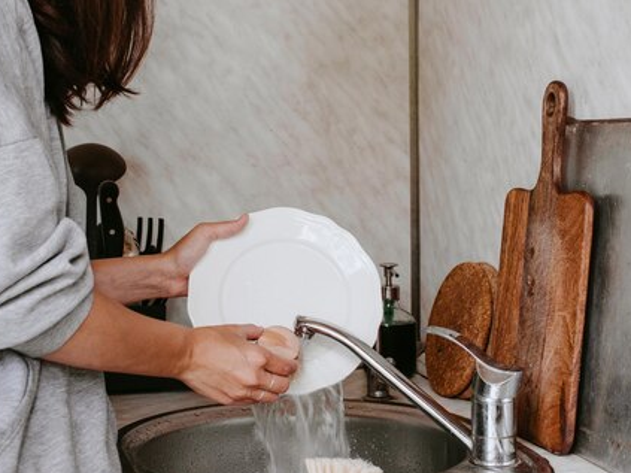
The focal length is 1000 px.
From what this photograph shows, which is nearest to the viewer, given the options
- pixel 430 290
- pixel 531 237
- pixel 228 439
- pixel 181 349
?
pixel 181 349

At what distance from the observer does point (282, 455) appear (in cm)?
147

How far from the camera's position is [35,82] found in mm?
928

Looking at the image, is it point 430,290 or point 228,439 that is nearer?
point 228,439

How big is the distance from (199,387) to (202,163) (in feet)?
2.64

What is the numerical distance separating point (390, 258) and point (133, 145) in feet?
1.74

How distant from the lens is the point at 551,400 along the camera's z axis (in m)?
1.23

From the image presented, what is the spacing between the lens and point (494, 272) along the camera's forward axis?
1.51 metres

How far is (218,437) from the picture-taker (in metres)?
1.56

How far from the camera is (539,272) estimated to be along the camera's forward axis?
1289mm

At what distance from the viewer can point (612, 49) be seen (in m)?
1.26

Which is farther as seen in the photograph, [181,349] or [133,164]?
[133,164]

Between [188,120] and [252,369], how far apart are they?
821 millimetres

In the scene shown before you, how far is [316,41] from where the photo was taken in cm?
188

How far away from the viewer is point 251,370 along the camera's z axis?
1.10 meters

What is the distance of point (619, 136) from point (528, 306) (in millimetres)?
260

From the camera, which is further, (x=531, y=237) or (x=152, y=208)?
(x=152, y=208)

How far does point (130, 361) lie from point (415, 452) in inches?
26.7

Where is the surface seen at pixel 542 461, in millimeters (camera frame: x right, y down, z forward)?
(273, 272, 1197)

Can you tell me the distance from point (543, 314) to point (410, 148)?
73 centimetres

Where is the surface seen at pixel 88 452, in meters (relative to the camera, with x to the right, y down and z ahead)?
(-0.24, 0.23, 1.04)

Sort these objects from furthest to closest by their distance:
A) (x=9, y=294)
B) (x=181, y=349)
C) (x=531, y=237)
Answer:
(x=531, y=237) → (x=181, y=349) → (x=9, y=294)

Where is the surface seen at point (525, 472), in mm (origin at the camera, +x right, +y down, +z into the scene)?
(249, 279, 1176)
